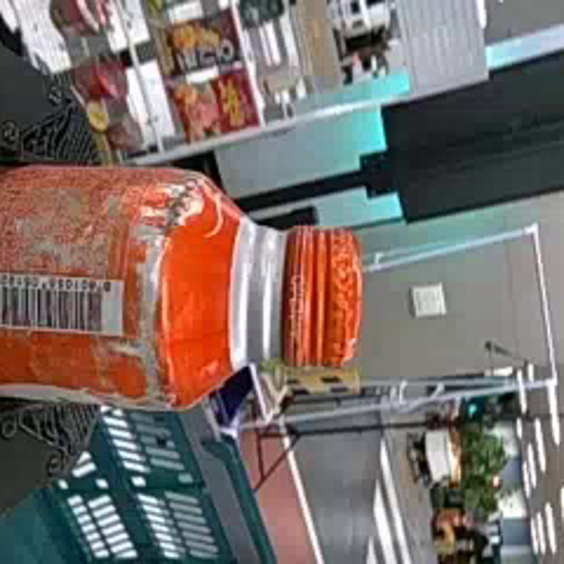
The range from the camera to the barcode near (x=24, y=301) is 114 millimeters.
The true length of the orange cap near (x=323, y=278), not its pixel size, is 33 millimeters.
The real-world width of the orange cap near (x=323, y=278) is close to 19 millimeters.
